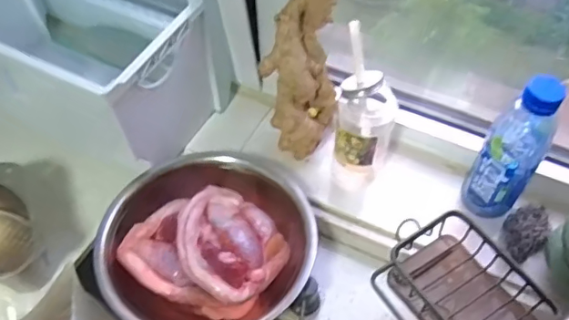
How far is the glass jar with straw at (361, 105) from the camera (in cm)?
67.6
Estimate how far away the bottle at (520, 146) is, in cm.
62.3
